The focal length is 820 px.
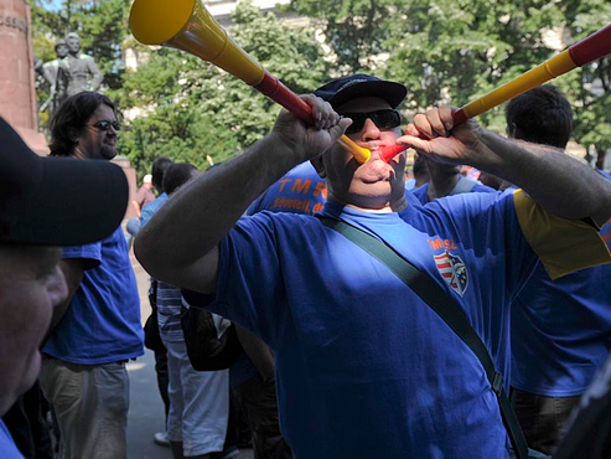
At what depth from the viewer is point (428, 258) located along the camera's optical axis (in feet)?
7.37

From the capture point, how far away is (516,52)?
27.8m

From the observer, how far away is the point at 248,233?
223 centimetres

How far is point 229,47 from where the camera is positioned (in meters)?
1.94

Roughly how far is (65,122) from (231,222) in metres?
2.41

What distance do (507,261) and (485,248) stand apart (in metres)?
0.09

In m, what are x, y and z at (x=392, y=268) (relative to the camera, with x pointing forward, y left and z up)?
(2.19, -0.23, -0.10)

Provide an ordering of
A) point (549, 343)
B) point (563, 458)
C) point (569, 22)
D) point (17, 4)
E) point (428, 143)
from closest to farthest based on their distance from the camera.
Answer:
point (563, 458), point (428, 143), point (549, 343), point (17, 4), point (569, 22)

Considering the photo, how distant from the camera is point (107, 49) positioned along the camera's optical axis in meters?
40.0

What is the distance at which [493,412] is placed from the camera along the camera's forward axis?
2194 millimetres

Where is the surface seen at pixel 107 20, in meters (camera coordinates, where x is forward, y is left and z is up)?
(38.33, 9.11, 9.62)

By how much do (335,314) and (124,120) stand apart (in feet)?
116

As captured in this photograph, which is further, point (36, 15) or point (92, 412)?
point (36, 15)

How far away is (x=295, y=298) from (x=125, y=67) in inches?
1534

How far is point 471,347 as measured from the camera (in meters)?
2.18

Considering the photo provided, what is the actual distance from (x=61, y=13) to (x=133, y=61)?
27.3 ft

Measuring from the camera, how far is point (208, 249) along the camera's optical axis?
2047 millimetres

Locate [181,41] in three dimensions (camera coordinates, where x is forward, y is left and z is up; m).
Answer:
(1.89, 0.28, 0.43)

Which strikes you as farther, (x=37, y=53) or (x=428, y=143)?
(x=37, y=53)

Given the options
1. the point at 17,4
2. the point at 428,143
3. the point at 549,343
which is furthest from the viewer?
the point at 17,4

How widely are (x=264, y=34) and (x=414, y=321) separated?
32.8 meters

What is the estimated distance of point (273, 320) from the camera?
224 cm

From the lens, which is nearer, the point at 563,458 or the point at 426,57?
the point at 563,458
